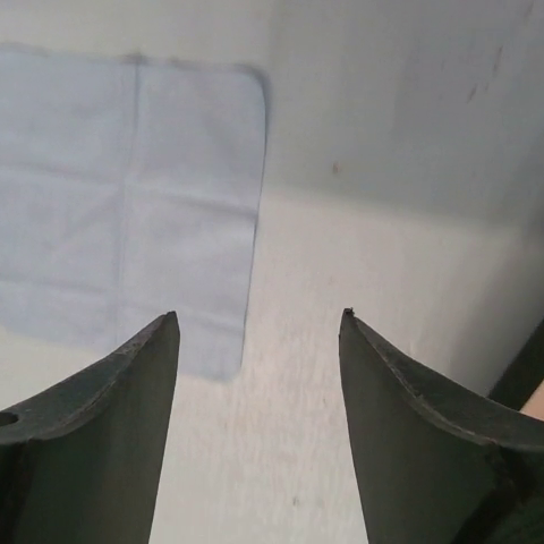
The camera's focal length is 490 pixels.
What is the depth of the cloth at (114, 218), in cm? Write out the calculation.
Real size: about 13.8 cm
Edges: (101, 351), (130, 59)
Size in pixels = sqrt((130 - 101)^2 + (351 - 59)^2) = 293 px
Depth = focal length * real size / size in pixels = 490 * 13.8 / 293 = 23.1 cm
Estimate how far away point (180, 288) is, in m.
0.227
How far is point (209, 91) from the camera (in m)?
0.202
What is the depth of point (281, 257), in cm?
21.4
